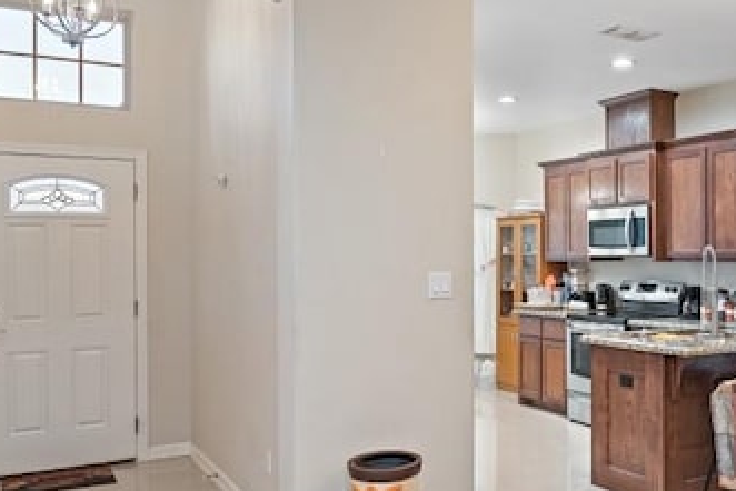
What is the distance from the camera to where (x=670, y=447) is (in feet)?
12.9

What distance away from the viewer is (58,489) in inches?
193

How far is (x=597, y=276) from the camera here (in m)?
7.28

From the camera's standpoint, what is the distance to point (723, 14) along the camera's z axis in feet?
13.4

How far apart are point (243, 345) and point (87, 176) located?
1.87m

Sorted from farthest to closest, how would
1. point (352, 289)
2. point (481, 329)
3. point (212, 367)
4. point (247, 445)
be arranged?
point (481, 329), point (212, 367), point (247, 445), point (352, 289)

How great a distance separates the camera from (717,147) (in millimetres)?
5369

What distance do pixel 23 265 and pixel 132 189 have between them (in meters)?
0.81

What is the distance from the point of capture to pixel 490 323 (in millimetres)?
8546

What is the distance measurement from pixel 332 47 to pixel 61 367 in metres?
3.22

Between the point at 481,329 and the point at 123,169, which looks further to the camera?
the point at 481,329

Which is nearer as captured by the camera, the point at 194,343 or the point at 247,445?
the point at 247,445

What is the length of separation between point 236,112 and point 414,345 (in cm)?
189

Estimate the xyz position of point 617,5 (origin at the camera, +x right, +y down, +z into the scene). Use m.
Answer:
(1.36, -1.31, 4.04)

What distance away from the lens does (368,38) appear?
131 inches

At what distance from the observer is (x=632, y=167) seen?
6172mm

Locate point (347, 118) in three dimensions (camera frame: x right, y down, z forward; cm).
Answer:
(-7, -53, 330)

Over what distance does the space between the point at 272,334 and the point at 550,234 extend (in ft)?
14.1

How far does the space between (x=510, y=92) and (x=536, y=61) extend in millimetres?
1125

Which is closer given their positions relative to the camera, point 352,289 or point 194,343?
point 352,289

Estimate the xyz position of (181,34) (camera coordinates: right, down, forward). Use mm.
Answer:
(-1254, -1463, 5670)

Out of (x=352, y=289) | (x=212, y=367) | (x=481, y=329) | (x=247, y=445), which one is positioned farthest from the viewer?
(x=481, y=329)

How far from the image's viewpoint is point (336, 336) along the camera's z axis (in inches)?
128
